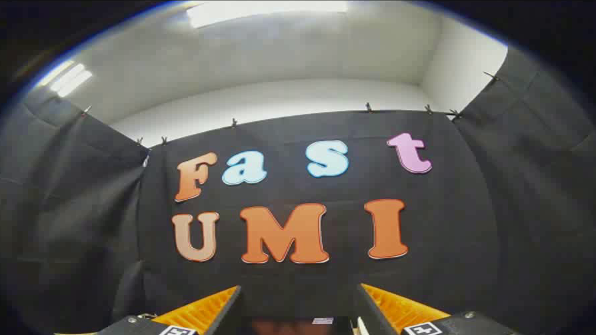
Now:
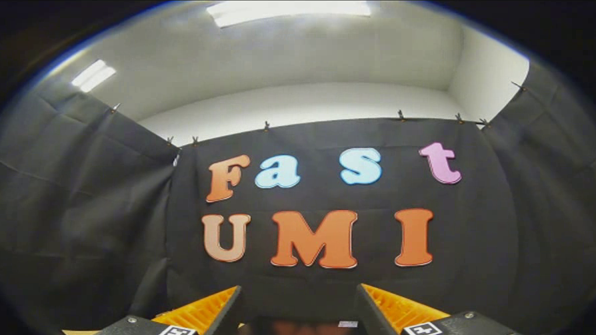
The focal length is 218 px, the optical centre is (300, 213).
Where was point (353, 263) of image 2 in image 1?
[325, 257]
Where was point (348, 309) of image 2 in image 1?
[324, 304]
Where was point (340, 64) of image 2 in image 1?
[310, 61]
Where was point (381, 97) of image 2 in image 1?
[349, 91]
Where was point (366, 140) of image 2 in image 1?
[333, 133]
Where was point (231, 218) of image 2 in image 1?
[199, 216]
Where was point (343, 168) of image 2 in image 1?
[309, 162]
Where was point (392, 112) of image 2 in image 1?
[360, 105]
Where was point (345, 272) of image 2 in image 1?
[317, 267]
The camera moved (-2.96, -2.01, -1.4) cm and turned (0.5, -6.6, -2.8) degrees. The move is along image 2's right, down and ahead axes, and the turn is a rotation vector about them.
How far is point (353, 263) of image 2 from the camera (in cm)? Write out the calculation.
Same point in image 1: (325, 257)
Lens distortion: too large to triangulate
Depth ~ 86.3 cm
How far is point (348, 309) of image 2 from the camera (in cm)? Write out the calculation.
Same point in image 1: (324, 304)
Lens distortion: too large to triangulate
Depth ~ 81.4 cm
